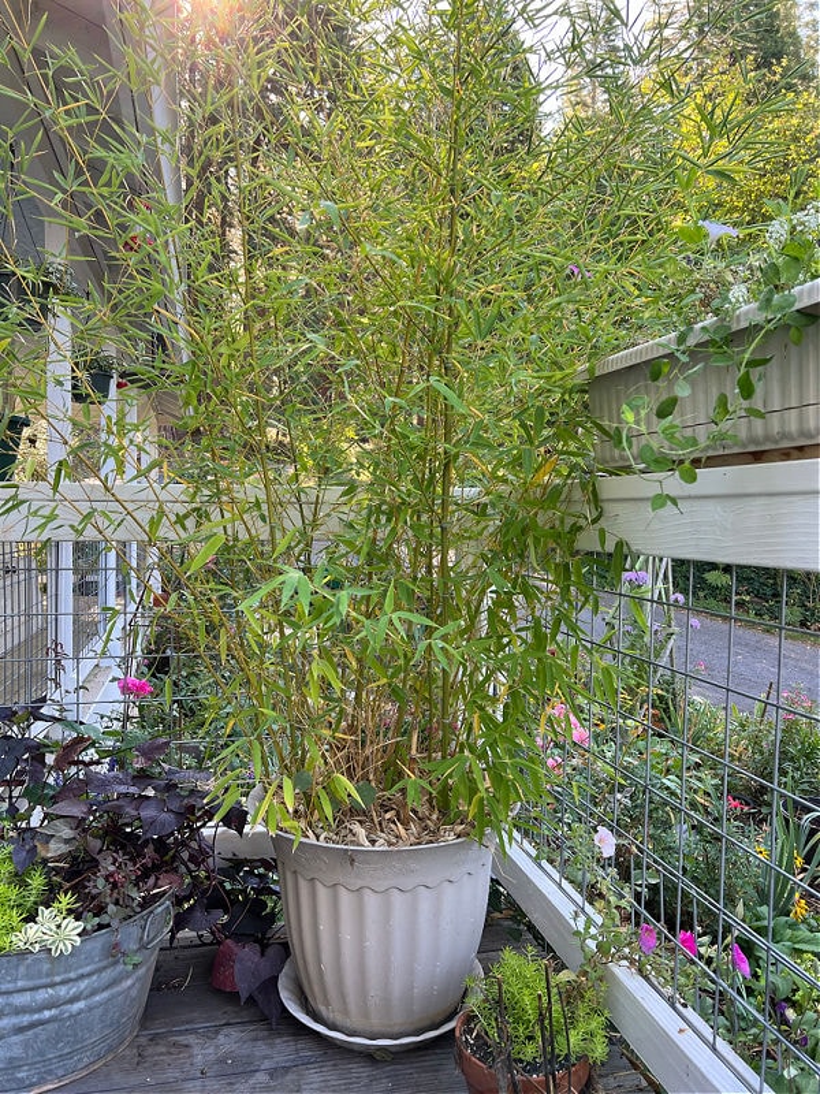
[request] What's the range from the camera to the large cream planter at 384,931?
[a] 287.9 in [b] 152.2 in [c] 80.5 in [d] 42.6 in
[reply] c
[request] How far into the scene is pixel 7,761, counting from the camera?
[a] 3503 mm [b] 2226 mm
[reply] b
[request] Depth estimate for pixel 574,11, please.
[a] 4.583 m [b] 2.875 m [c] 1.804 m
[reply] c
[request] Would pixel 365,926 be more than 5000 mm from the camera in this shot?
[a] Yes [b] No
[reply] b
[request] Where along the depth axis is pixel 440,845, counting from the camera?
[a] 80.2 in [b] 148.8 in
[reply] a
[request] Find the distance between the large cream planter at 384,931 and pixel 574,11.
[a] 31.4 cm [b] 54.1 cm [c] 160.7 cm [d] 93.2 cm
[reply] c
